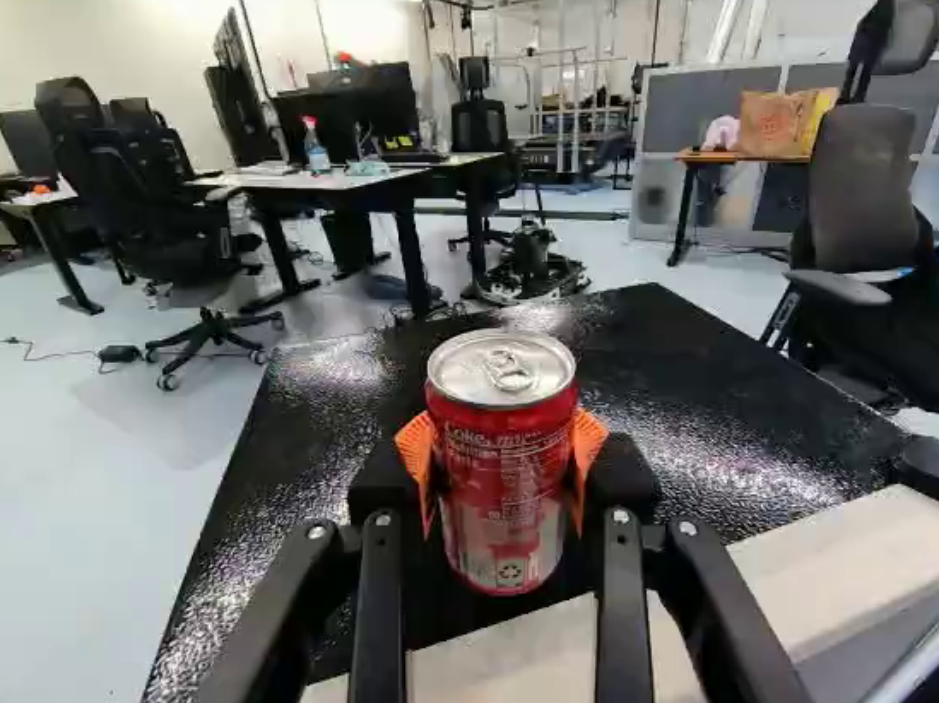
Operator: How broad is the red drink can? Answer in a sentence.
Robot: Edge to edge, the red drink can spans 5 cm.
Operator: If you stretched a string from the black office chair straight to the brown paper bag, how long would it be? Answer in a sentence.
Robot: Measured in 3D, the distance from the black office chair to the brown paper bag is 149 cm.
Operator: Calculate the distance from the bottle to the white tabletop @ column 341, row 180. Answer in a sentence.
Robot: As the crow flies, the bottle to the white tabletop @ column 341, row 180 is 40 cm.
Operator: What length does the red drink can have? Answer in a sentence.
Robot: The estimate for the length of the red drink can is 11 cm.
